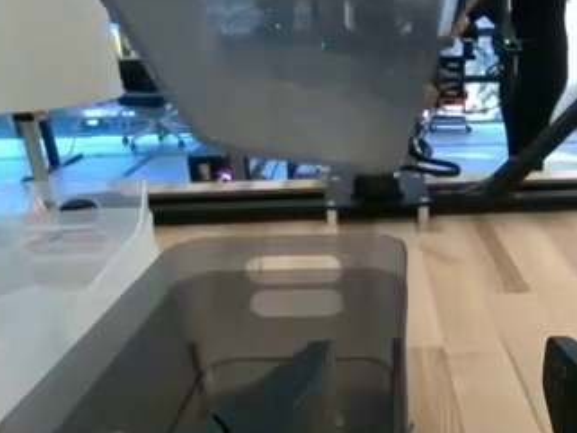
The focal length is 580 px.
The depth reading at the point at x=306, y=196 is 75.6 cm.
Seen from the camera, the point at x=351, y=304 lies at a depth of 33.8 cm.
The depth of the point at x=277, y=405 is 7.7 cm.
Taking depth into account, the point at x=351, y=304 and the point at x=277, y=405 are 26.5 cm apart.
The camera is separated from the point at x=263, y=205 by 72.5 cm.
